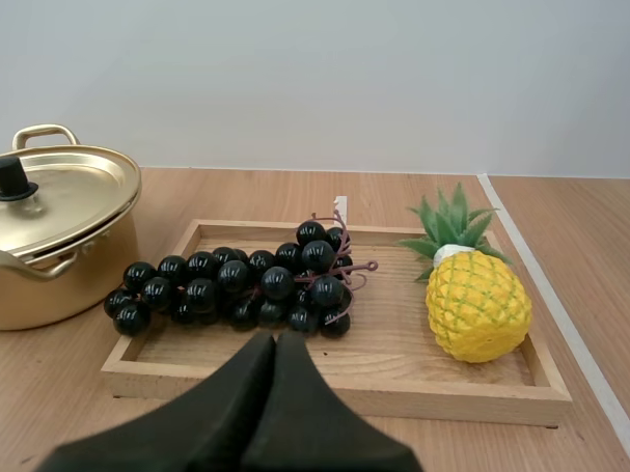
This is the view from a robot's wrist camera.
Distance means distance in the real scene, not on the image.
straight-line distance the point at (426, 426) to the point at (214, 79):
38.5 centimetres
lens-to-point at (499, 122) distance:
43.3 centimetres
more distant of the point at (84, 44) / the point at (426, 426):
the point at (84, 44)
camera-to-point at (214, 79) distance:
43.4 centimetres
